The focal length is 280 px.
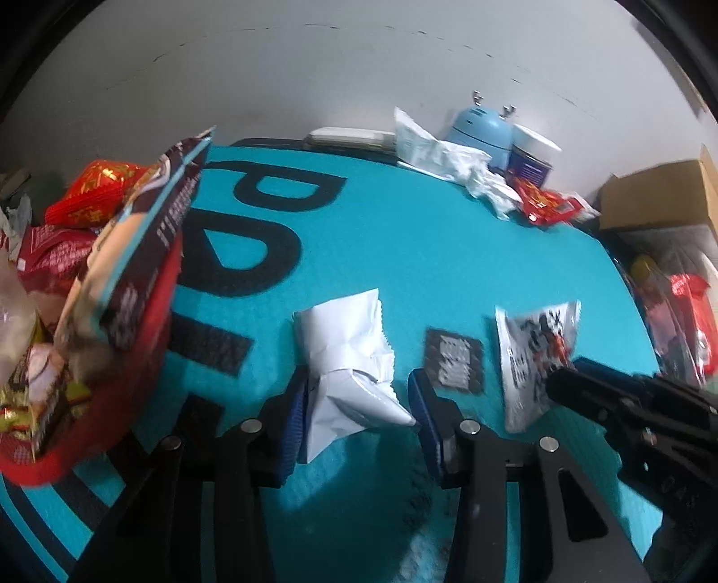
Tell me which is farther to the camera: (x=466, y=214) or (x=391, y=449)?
(x=466, y=214)

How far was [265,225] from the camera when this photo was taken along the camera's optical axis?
198 millimetres

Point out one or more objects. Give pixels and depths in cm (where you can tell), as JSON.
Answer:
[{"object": "plain white snack packet", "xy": [350, 358], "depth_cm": 10.1}, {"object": "cardboard box", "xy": [664, 197]}, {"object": "red basket", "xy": [134, 358], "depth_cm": 6.2}]

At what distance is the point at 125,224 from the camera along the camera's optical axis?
5.6cm

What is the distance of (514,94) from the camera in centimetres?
25.3

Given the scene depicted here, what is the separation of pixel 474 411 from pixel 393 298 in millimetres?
82

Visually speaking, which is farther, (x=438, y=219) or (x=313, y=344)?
(x=438, y=219)

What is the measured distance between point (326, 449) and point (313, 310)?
61 millimetres

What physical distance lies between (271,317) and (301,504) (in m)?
0.097

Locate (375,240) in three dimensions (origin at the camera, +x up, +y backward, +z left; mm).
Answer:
(47, -201, -13)

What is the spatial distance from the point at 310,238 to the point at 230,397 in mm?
124

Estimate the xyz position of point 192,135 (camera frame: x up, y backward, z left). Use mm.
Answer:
(311, -372, 305)

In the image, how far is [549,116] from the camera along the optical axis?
0.257m

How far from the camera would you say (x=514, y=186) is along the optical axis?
0.266 m

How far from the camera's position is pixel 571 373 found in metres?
0.100

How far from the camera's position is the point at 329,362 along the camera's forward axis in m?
0.098

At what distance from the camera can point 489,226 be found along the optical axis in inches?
9.49
